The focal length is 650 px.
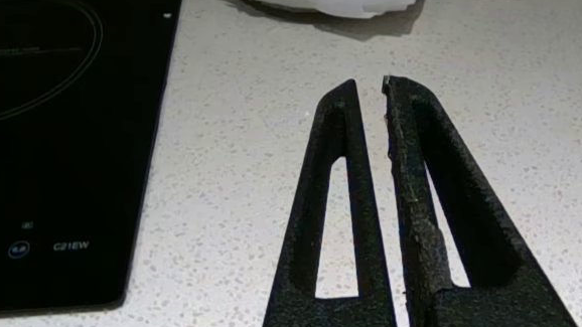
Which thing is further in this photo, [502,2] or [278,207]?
[502,2]

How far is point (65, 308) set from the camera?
37.1 centimetres

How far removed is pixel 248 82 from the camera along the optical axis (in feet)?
1.65

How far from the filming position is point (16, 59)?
53.9 cm

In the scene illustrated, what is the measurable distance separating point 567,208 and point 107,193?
0.954 ft

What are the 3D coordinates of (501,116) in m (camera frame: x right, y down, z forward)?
(0.151, -0.034, 0.455)

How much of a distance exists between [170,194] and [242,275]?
8.1 cm

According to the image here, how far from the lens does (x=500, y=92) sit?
0.47m

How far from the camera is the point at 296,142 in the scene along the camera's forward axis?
0.45 m

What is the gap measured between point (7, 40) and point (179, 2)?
148 mm

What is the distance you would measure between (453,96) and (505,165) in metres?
0.08

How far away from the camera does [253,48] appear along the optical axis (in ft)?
1.75

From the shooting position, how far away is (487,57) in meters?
0.50

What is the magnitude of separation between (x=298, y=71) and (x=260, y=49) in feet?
0.14

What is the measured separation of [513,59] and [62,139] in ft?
1.13

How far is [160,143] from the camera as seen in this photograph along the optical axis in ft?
1.51

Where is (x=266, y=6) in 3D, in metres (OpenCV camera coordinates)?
(-0.022, -0.142, 0.576)

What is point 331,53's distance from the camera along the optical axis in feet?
1.70

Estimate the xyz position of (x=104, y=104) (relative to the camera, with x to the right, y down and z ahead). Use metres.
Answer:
(-0.139, -0.045, 0.491)
